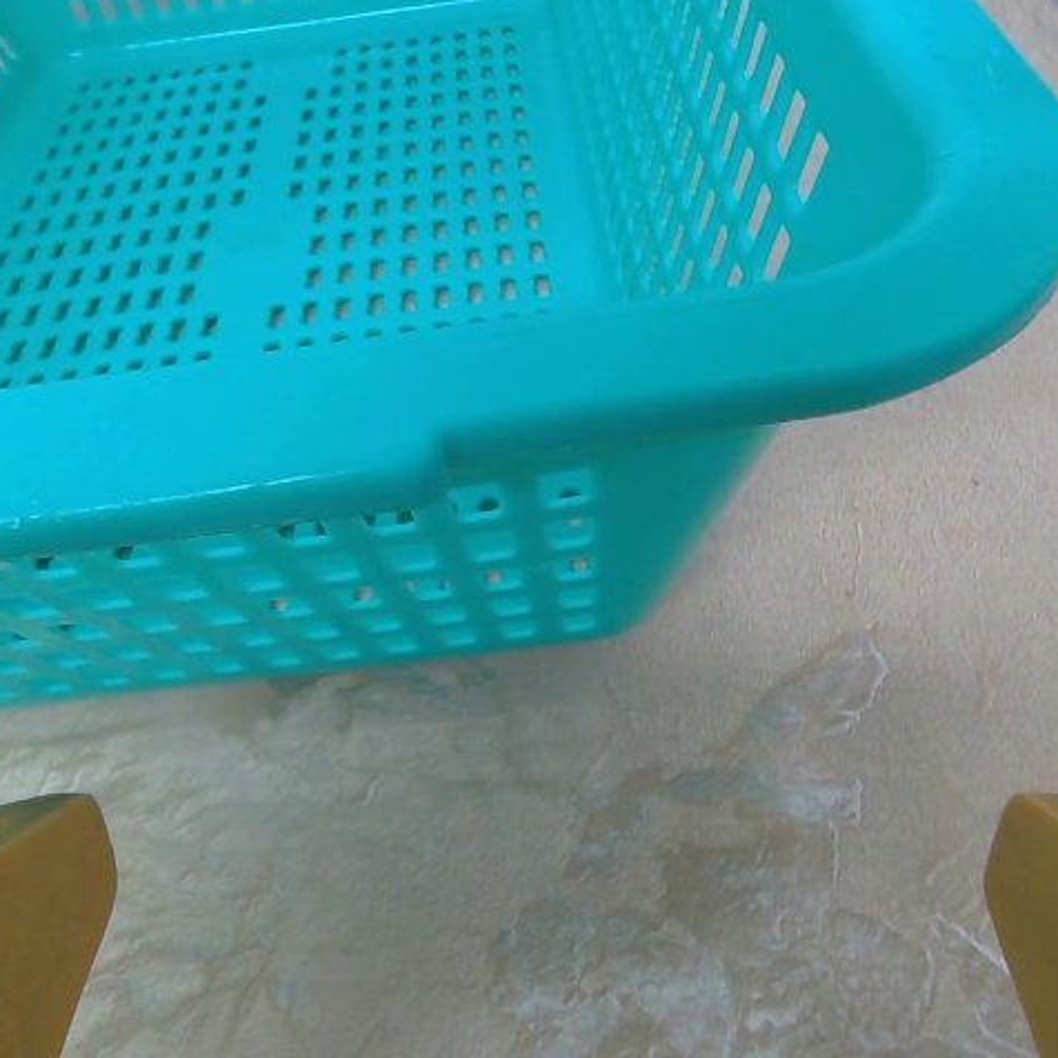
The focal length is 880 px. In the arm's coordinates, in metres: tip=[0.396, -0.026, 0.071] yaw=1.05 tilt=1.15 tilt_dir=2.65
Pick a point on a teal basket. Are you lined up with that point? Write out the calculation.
Teal basket: at (290, 330)
Going straight down, the gripper lands at: (571, 961)
Offset right in the image ≈ -0.071 m
Offset up in the image ≈ 0.152 m
Image right, in the arm's axes = (cos(yaw), sin(yaw)) = (cos(1.05), sin(1.05)) = (0.498, 0.867)
Image up, in the arm's axes = (-sin(yaw), cos(yaw)) = (-0.867, 0.498)
Move = offset right * image right + offset up * image up = -0.071 * (0.498, 0.867) + 0.152 * (-0.867, 0.498) = (-0.167, 0.014) m
New position = tip + move = (0.396, -0.026) + (-0.167, 0.014) = (0.229, -0.012) m
Length of the move = sqrt((-0.167)^2 + 0.014^2) = 0.168 m
Lined up (within 0.02 m)? 0.168 >= 0.02, so no
